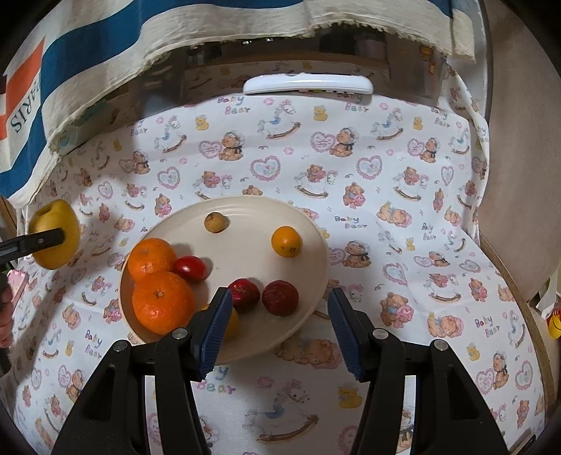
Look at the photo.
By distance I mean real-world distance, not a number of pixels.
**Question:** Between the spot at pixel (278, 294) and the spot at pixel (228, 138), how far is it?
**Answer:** 7.1 in

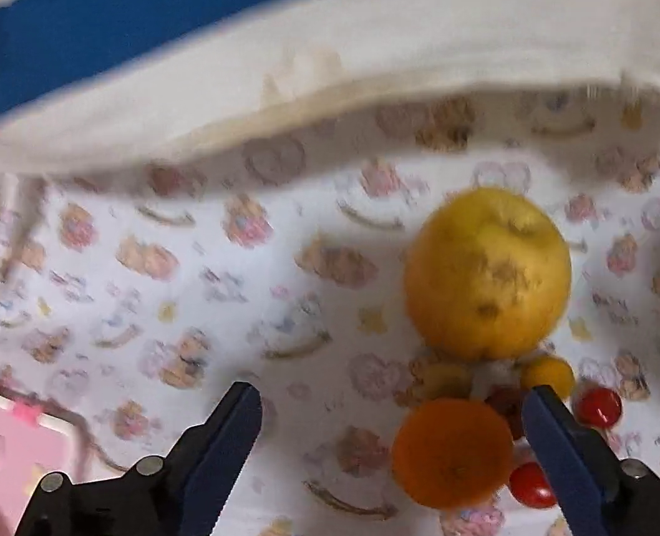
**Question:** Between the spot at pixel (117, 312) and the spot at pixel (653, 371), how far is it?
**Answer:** 14.4 in

